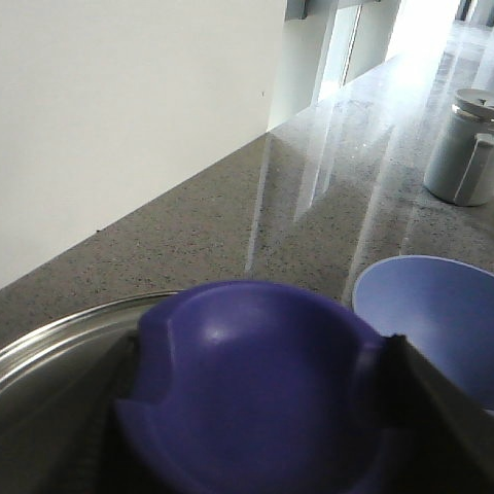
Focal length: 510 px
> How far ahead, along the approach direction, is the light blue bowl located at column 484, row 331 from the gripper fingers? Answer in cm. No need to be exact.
25 cm.
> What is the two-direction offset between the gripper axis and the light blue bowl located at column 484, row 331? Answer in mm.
Right: 176 mm / down: 148 mm.
